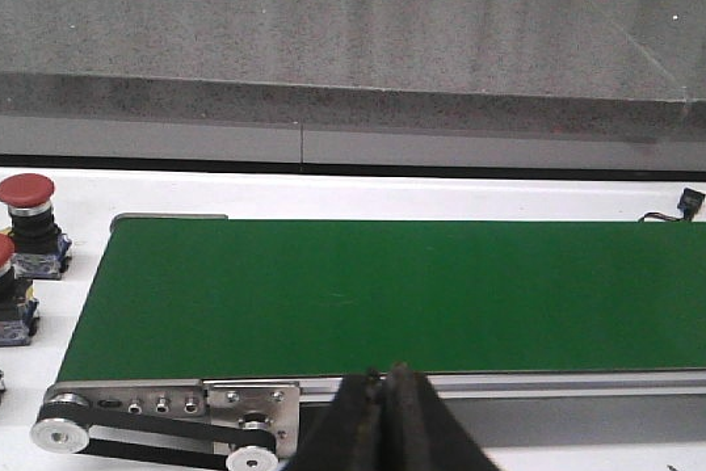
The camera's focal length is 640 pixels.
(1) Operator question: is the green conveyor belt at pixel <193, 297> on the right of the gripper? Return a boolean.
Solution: false
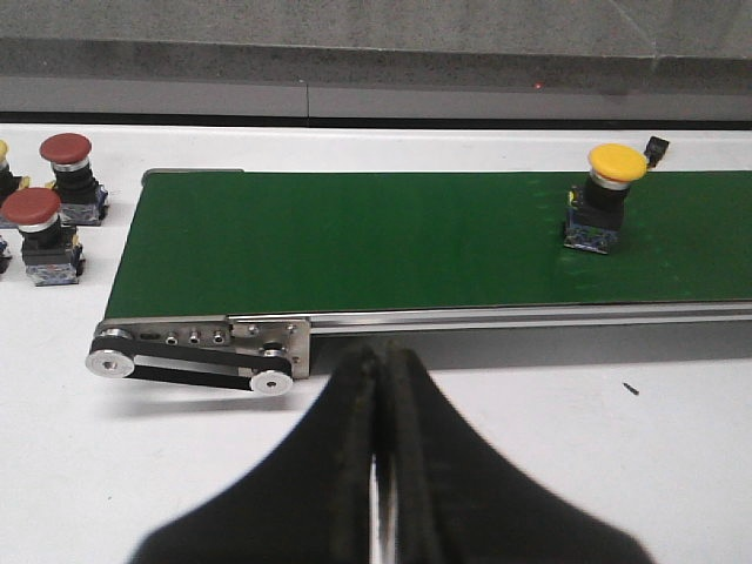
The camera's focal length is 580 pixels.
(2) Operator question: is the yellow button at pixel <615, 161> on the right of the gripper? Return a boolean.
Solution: true
